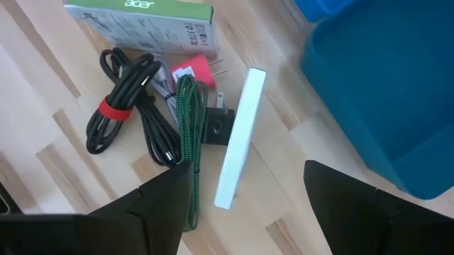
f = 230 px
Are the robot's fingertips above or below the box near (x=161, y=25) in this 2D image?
The robot's fingertips appear below the box near (x=161, y=25) in the 2D image.
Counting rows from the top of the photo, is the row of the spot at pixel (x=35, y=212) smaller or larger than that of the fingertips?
The row number is larger for the spot at pixel (x=35, y=212).
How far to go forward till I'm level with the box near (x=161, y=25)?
I'd say 11.7 cm.
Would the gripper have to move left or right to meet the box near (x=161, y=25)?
Looks like left.
